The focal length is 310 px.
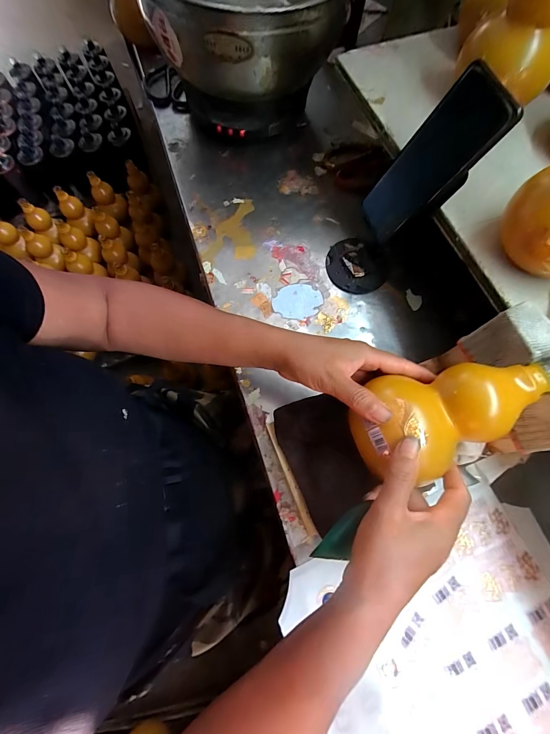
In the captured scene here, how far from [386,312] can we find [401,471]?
27.4 cm

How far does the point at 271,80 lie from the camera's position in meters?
0.431

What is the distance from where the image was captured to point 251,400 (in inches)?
15.71

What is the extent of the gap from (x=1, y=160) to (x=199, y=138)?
84.3 cm

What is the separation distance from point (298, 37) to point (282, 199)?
0.607 feet

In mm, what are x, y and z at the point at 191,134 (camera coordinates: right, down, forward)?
(-144, -401, 543)

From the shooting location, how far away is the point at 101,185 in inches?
38.12

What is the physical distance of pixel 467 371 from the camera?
277 mm

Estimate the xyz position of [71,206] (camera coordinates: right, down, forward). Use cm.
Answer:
(-62.3, -49.0, 95.9)

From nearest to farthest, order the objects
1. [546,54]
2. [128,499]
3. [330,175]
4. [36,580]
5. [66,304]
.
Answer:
1. [36,580]
2. [128,499]
3. [66,304]
4. [546,54]
5. [330,175]

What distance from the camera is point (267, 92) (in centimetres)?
45.4

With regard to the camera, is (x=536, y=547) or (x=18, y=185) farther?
(x=18, y=185)

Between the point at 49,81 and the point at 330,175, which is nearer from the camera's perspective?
the point at 330,175

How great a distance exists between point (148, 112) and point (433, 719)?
189.1cm

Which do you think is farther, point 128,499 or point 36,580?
point 128,499

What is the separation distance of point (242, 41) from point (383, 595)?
579 mm

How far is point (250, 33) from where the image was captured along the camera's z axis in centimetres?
36.9

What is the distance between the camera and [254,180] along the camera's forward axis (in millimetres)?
524

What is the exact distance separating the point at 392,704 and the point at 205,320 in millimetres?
415

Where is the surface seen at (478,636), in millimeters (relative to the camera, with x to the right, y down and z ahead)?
(210, 279, 325)

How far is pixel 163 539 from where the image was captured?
0.986ft

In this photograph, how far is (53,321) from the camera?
273 mm

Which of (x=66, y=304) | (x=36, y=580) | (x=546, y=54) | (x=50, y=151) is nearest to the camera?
(x=36, y=580)
